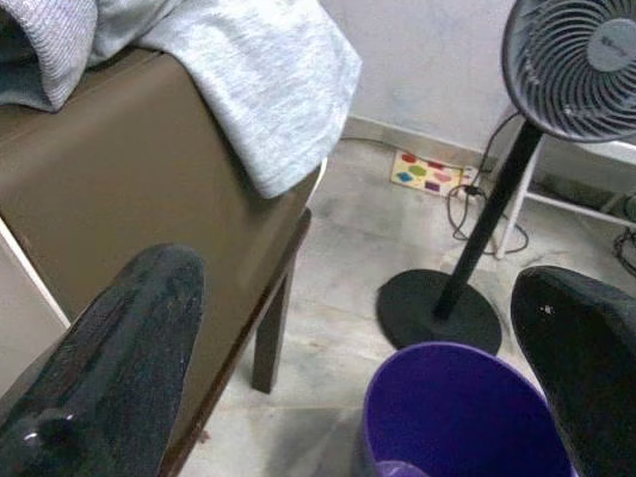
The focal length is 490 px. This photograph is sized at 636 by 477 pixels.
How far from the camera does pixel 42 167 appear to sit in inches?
7.46

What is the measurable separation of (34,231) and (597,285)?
189mm

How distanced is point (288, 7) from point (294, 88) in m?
0.058

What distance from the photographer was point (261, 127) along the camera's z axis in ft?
0.999

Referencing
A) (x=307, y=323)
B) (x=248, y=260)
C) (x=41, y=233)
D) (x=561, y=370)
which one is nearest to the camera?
(x=561, y=370)

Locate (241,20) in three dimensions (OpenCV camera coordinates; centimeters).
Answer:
(-4.6, -13.2, 29.8)

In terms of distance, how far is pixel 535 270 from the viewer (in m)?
0.095

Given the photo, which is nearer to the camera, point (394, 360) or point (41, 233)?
point (41, 233)

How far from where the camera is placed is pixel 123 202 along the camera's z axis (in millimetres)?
228

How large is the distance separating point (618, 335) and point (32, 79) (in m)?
0.205

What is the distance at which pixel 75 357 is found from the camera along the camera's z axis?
0.063 metres

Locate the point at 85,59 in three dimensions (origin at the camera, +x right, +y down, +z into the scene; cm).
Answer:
(-9.6, -7.4, 20.5)

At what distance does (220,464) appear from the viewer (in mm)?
799

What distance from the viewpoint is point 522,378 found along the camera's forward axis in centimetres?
65.3

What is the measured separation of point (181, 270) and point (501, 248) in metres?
1.313

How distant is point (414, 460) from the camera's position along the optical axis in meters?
0.820

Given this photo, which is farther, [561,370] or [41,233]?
[41,233]

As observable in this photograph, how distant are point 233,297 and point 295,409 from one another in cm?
61.0

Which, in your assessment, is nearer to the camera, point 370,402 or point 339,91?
point 339,91

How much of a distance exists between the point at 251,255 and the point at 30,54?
20.5 cm

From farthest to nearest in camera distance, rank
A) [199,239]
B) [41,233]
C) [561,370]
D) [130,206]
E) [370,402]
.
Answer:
1. [370,402]
2. [199,239]
3. [130,206]
4. [41,233]
5. [561,370]

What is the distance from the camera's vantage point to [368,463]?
55.6 cm

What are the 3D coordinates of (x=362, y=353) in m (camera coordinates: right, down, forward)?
(0.091, 0.239, 1.000)
